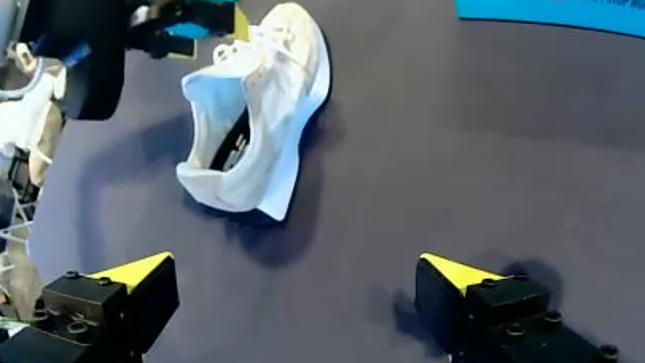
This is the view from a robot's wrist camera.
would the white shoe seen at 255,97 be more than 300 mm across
Nope
